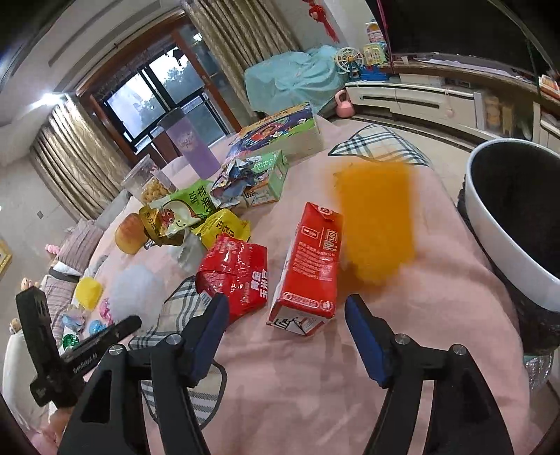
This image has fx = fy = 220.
Prompt: How far into the scene is the surface at <415, 194>, counting from the camera?
Response: 17.8 centimetres.

Prompt: Say which is more distant from the camera: the red milk carton at pixel <308, 270> or the surface at <257, 232>.
Response: The surface at <257, 232>.

Prompt: Find a red snack bag and give the pixel.
Response: <235, 273>

Prompt: does the green carton at pixel <266, 182> exceed 40 centimetres in distance from the camera
Answer yes or no.
Response: No.

Prompt: Given the surface at <130, 176> and the colourful box at pixel <280, 133>, return the one closer to the camera.
Response: The colourful box at pixel <280, 133>.

